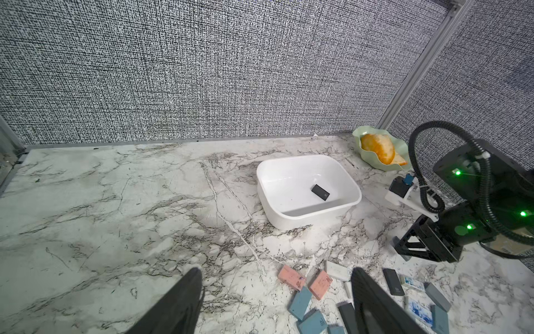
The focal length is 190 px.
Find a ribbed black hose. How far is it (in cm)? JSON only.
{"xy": [484, 184], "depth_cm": 25.0}
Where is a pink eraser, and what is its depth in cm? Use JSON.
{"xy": [321, 283], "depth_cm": 33.6}
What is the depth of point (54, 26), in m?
0.33
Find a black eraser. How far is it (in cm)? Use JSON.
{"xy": [390, 274], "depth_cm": 37.9}
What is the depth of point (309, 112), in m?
0.67
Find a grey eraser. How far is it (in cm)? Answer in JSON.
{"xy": [436, 296], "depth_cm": 36.9}
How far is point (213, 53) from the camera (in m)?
0.45
